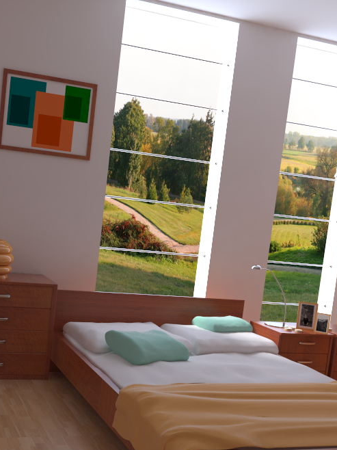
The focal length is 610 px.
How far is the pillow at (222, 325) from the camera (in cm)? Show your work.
Opposite edges: (192, 324), (250, 324)
Real span ≈ 39.6 cm
Span in pixels = 250 − 192 = 58 px
Depth = focal length × real span ÷ span in pixels = 610 × 39.6 ÷ 58 = 416.5 cm
